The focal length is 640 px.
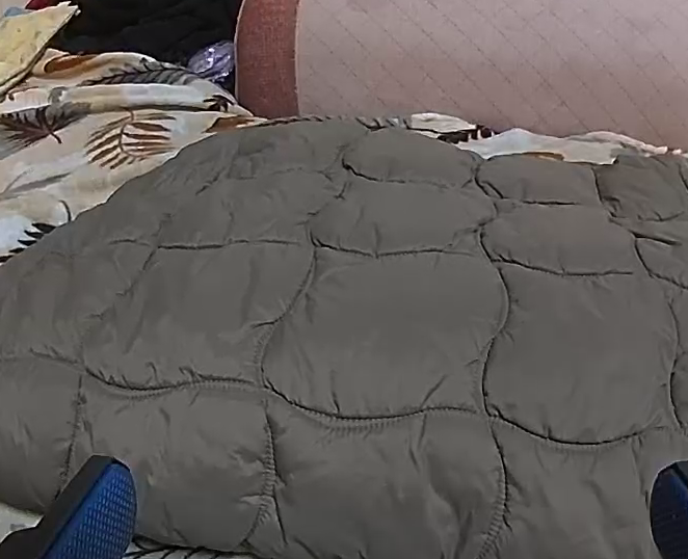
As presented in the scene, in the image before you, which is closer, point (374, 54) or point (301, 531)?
point (301, 531)

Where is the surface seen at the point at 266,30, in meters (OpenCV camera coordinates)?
(-0.108, -0.335, 0.815)

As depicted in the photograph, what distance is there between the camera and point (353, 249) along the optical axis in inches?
13.43

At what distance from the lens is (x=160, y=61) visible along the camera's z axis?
87.4cm

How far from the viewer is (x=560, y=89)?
2.429ft

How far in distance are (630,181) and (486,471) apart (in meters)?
0.276

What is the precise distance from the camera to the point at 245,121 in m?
0.811

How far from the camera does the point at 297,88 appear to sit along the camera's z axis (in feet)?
2.680

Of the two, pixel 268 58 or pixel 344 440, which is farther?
pixel 268 58

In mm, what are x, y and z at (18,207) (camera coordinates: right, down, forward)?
(-309, -68, 547)

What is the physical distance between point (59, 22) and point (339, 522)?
947 mm

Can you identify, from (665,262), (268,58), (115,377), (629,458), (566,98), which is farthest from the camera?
(268,58)

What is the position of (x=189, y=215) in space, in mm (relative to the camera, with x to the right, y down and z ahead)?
(-95, -39, 385)

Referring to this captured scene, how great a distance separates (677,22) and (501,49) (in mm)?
242

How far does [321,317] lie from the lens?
30.0cm

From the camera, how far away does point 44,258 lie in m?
0.391

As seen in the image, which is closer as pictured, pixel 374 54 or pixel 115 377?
pixel 115 377

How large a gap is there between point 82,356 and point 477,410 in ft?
0.639

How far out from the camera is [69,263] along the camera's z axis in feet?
1.218

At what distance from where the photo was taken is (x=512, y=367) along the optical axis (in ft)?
0.921

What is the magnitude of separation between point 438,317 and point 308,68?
0.587 meters

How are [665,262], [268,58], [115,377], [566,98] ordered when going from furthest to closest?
[268,58] > [566,98] > [665,262] > [115,377]

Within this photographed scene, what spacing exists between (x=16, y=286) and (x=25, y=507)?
0.136 meters
